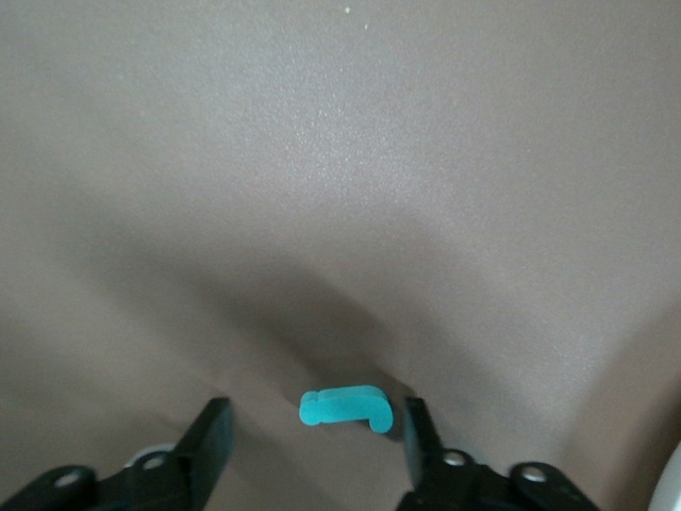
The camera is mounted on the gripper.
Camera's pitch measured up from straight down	6 deg
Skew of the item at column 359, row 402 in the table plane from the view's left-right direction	9 deg
